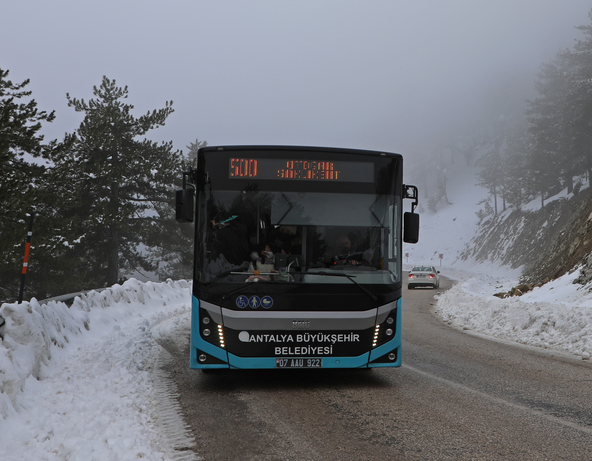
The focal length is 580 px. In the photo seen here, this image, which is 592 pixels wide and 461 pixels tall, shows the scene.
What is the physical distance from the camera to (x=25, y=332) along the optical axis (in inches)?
284

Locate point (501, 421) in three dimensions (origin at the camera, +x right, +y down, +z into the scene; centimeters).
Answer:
(197, 184, 584)

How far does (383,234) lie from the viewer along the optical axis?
788 centimetres

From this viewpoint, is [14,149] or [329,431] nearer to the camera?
[329,431]

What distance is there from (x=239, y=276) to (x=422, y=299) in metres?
22.3

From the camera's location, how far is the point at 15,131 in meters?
23.8

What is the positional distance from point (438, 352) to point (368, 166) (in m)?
4.59

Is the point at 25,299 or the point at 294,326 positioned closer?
the point at 294,326

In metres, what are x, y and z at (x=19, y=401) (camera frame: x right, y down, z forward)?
(-2.73, 1.69, 5.56)

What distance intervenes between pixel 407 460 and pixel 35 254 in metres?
22.0

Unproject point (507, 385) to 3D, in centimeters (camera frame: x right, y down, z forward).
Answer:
(269, 198, 776)

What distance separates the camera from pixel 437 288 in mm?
40942

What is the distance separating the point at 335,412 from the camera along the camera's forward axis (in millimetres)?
6315

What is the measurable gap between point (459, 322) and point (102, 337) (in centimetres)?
1046

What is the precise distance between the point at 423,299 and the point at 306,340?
2177 cm

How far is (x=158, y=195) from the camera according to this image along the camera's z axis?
110ft

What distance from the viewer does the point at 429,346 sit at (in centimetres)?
1183

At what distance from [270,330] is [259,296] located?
0.45 metres

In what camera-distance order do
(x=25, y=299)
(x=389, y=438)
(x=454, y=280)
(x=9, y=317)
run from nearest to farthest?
(x=389, y=438) → (x=9, y=317) → (x=25, y=299) → (x=454, y=280)

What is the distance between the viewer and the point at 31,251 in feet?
73.6

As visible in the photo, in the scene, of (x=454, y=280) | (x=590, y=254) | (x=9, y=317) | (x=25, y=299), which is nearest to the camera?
(x=9, y=317)

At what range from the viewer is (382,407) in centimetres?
647

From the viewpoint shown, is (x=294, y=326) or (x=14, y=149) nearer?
(x=294, y=326)
